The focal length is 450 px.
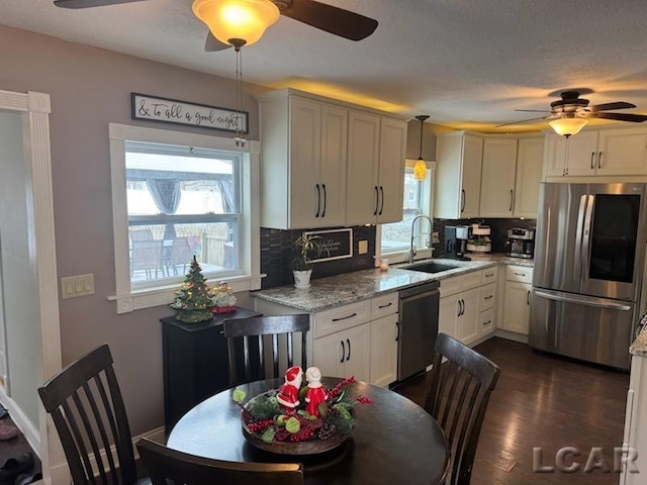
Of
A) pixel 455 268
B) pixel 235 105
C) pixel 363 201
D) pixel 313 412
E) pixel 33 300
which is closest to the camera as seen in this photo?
pixel 313 412

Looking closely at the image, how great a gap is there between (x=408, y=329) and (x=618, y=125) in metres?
2.79

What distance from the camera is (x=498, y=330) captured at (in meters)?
5.08

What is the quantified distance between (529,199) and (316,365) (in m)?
3.43

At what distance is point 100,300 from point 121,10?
4.92ft

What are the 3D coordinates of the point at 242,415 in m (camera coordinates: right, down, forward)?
(-0.29, 0.61, 1.58)

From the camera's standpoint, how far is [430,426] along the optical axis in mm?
1640

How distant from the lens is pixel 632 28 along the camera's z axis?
6.61ft

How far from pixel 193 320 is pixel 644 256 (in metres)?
3.77

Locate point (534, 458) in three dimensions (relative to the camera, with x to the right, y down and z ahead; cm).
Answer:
(127, 130, 272)

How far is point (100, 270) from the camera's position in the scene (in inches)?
98.7

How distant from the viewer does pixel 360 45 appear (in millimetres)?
2326

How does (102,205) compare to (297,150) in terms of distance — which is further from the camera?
(297,150)

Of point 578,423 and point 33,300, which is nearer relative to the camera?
point 33,300

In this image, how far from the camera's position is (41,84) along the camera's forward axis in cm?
224

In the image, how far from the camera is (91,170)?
2.43 meters

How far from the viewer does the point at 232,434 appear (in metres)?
1.57

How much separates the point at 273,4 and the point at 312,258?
8.41 ft

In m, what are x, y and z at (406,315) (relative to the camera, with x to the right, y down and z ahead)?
(0.67, 0.59, 3.61)

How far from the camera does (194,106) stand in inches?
111

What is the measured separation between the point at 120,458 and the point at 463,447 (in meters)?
1.31

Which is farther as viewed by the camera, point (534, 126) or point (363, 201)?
point (534, 126)

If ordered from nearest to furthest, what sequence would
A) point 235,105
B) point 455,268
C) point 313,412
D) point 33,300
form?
point 313,412 < point 33,300 < point 235,105 < point 455,268
